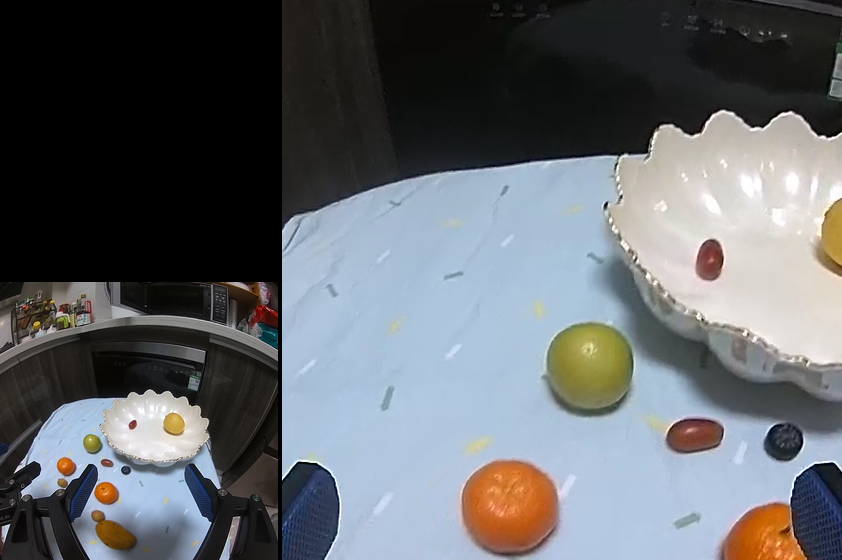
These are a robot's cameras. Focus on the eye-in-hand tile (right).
Looking at the green fruit at (589, 365), how wide is it?
Something like 4.8 centimetres.
Is the dishwasher at (627, 63) or is the green fruit at (589, 365) the farther one from the camera?
The dishwasher.
Of the white scalloped bowl at (836, 325) and the blueberry at (782, 439), which sits deeper in the scene?
I'd go with the white scalloped bowl.
